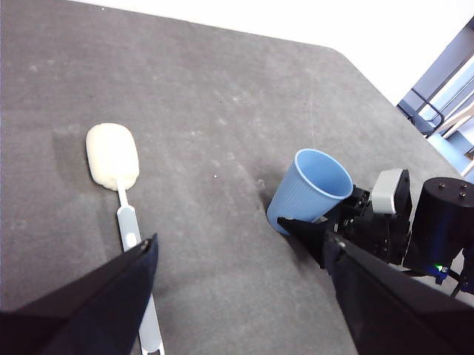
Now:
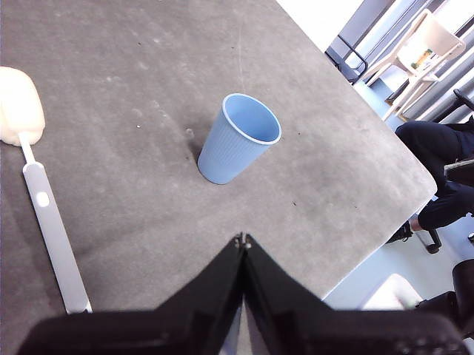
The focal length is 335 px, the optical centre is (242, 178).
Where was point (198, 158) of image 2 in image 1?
[268, 208]
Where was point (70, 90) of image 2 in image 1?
[160, 143]
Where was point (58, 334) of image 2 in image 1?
on the gripper
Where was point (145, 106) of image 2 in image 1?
[222, 157]
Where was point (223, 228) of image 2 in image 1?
[290, 281]
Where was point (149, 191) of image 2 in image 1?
[221, 238]
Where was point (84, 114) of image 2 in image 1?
[170, 164]
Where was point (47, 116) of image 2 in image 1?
[140, 165]
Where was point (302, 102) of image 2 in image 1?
[374, 156]
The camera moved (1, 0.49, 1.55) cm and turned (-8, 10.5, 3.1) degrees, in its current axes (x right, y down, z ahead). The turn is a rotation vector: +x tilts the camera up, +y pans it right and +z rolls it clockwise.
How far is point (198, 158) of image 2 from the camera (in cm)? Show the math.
In image 1: (268, 208)
Lens distortion: small
With the camera's turn undone = (268, 208) rotated by (8, -10.5, -3.1) degrees = (207, 161)
Disparity in x = 207 - 198 = 9 px, too small to triangulate
Depth by eye ≈ 46.1 cm
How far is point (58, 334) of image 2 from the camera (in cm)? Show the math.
In image 1: it moves with the camera, so can't triangulate
Depth by eye ≈ 5.3 cm
